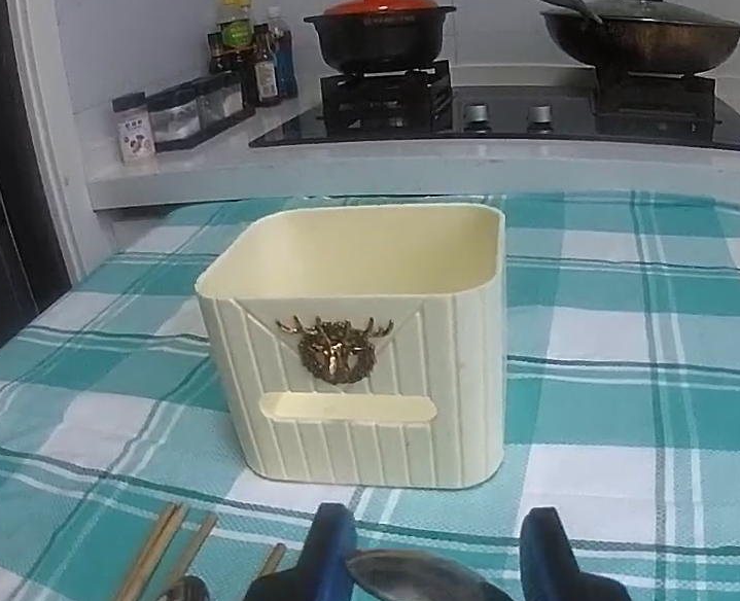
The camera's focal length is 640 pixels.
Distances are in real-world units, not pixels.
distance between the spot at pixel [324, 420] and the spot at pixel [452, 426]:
69 mm
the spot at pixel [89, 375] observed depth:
507 mm
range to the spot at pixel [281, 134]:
938 mm
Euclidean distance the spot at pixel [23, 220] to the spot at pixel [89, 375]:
541 mm
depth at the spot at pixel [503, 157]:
729 mm
